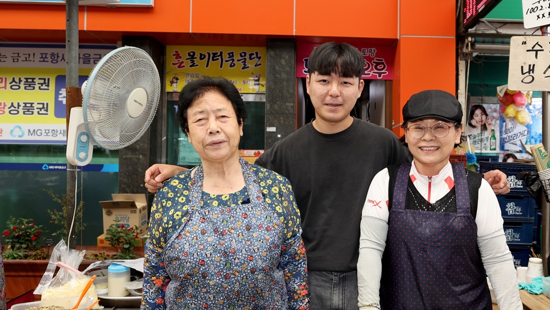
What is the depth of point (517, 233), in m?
4.762
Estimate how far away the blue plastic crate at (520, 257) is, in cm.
478.5
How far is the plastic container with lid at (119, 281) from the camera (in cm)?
281.4
